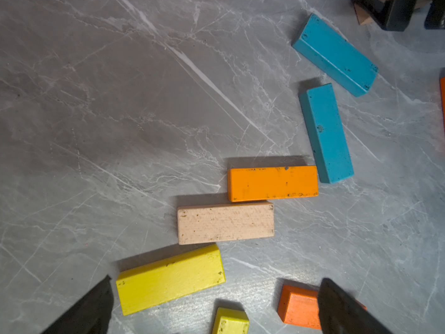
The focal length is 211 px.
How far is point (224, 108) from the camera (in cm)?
20.2
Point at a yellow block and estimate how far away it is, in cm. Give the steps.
Location: (169, 278)
Edge pixels: (118, 295), (222, 263)
Span in pixels = sqrt((222 - 118)**2 + (295 - 263)**2) = 109 px
Real span ~ 8.7 cm
Depth = focal length * real span / span in pixels = 211 * 8.7 / 109 = 16.8 cm
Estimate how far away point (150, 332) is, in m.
0.190
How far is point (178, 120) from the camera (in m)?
0.194
